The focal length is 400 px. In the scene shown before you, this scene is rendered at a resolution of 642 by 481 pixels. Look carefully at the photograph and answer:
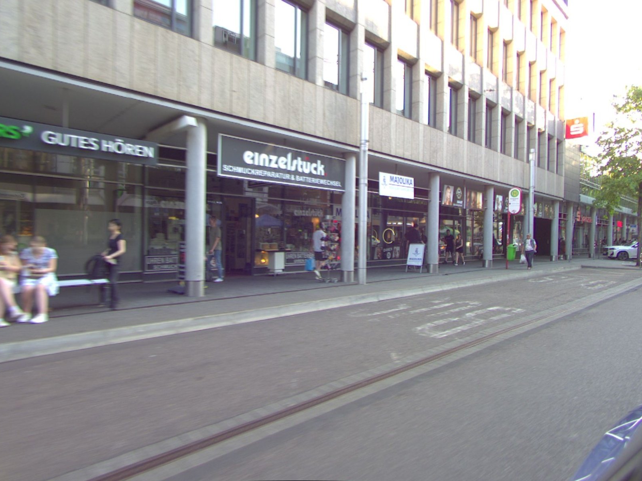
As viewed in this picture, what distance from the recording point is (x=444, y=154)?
50.6 ft

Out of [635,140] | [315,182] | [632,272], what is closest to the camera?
[315,182]

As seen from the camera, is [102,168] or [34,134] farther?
[102,168]

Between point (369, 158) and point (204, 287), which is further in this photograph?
point (369, 158)

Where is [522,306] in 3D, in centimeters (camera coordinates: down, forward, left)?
(143, 923, -450)

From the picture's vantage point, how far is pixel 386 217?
29.0 meters

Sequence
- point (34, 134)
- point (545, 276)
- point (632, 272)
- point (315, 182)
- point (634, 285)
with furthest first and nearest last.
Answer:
point (632, 272), point (545, 276), point (634, 285), point (315, 182), point (34, 134)

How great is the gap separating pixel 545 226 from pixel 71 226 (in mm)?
36987

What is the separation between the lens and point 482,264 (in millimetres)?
19871

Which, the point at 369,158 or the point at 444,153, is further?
the point at 444,153

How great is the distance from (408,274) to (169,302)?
892 cm

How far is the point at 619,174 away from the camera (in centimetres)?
2571

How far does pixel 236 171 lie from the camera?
9329 millimetres

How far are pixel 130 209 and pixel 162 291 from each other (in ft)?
9.70

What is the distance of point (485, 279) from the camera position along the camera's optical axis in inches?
535

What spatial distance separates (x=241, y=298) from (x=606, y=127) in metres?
27.1

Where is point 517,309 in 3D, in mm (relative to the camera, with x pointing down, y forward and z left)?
(1432, 8875, -4227)

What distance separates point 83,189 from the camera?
461 inches

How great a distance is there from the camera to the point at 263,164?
990 centimetres

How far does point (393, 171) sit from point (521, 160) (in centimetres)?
1059

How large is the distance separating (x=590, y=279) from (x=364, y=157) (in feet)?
33.8

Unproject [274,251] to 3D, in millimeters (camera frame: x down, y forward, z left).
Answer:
(369, 13486, 1606)

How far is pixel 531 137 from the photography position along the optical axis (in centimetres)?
2287
